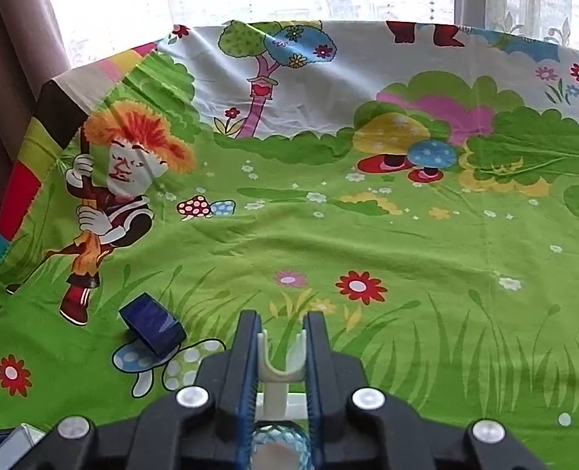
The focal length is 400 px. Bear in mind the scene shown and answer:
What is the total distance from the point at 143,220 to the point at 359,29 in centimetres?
37.1

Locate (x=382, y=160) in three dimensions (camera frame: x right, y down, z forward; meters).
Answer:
(0.106, -0.084, 0.435)

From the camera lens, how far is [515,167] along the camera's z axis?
0.388 metres

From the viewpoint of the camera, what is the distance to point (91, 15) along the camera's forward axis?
548 mm

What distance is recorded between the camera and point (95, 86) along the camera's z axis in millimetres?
376

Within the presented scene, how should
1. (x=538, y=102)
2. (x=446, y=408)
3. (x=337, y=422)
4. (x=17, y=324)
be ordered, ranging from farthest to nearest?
(x=538, y=102), (x=17, y=324), (x=446, y=408), (x=337, y=422)

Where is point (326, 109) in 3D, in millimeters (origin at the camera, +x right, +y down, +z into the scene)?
(46, -155, 469)

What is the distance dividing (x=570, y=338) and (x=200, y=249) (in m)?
0.332

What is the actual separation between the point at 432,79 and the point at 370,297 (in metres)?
0.309

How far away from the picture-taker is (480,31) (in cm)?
43.8

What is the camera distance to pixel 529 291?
28.1 cm

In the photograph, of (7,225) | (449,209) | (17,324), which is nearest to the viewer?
(17,324)

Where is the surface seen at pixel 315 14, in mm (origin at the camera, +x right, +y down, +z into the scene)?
(39, -323, 515)

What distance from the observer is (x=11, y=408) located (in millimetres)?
221

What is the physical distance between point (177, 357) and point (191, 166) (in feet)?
0.781

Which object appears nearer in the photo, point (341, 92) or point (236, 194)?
point (236, 194)

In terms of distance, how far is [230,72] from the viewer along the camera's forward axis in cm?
49.2

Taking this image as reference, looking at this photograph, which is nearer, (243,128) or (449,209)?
(449,209)

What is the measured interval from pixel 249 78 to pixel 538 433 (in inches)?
19.71

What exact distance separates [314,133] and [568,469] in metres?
0.426

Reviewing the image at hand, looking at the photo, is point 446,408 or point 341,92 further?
point 341,92

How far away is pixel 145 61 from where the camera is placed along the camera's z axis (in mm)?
444

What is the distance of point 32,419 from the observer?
0.724ft
